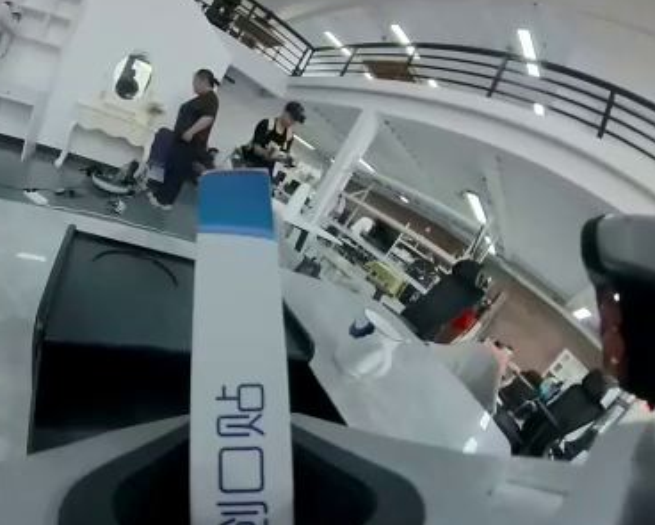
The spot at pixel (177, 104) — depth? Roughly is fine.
280 centimetres.
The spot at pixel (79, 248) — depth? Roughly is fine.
18 centimetres.
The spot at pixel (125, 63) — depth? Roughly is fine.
208 centimetres.
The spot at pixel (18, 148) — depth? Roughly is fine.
157 centimetres.
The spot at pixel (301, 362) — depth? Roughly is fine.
26 centimetres.
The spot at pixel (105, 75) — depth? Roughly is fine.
199 centimetres.
